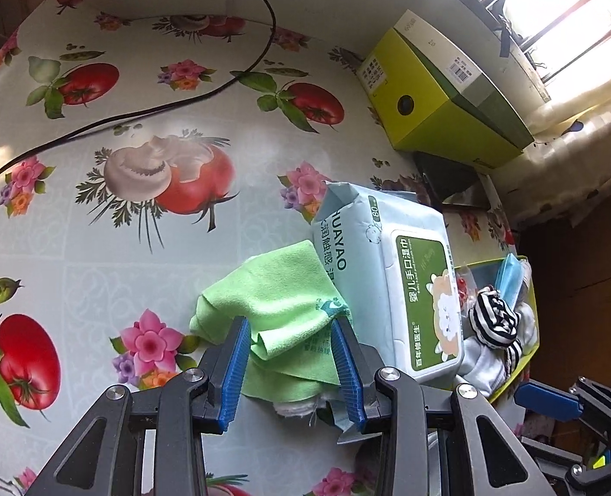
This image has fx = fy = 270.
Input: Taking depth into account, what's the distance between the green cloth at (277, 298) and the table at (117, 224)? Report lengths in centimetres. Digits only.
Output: 11.7
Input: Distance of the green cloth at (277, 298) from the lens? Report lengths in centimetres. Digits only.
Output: 14.7
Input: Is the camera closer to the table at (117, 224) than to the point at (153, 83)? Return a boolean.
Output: True
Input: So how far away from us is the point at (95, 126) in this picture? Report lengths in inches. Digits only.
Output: 6.0
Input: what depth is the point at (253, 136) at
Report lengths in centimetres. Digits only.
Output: 21.1
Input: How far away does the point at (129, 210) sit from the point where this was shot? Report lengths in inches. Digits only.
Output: 5.9
